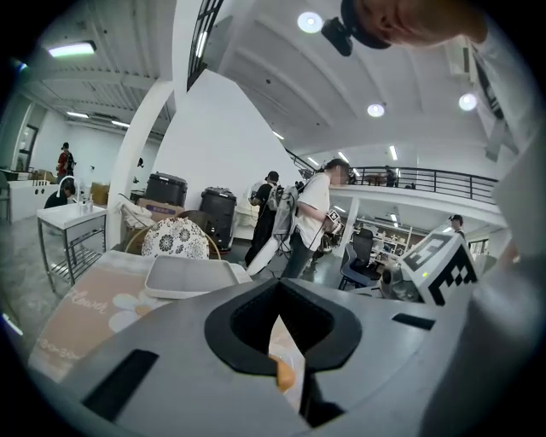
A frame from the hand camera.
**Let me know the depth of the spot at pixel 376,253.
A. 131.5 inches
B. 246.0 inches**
A

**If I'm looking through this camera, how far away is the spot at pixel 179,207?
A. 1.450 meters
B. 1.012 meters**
A

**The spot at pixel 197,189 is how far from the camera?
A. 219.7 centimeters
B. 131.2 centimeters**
A

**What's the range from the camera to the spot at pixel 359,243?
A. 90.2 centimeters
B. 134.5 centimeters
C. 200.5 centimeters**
C

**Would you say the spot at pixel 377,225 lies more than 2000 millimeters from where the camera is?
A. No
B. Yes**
B

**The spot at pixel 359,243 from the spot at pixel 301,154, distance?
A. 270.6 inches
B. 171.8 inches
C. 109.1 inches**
A

